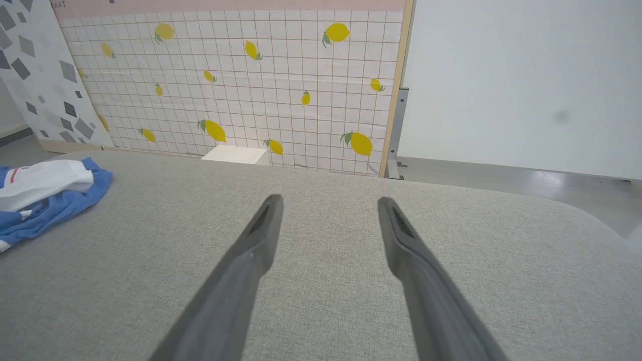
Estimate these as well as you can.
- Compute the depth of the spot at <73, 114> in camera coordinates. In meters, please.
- 1.112 m.
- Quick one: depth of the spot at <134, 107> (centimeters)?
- 102.8 cm.
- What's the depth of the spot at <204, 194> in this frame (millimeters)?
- 376 mm.
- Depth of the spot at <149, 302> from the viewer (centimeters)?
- 22.8 cm.
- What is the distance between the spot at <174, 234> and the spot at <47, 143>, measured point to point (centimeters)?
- 163.7 cm.
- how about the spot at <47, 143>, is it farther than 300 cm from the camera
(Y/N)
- N.
